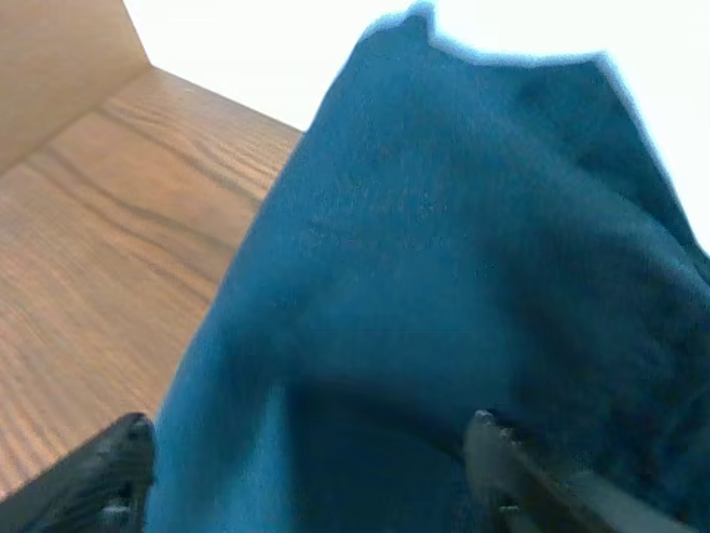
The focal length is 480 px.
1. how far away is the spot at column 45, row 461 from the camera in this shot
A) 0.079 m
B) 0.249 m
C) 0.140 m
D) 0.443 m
B
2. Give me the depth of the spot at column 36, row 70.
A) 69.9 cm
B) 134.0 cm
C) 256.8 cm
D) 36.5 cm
D
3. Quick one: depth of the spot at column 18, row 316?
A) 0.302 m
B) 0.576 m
A
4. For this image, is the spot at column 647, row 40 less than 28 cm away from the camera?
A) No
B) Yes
B
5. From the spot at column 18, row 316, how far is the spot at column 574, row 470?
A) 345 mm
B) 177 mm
A
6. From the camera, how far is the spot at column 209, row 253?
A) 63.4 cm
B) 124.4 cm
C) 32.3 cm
C
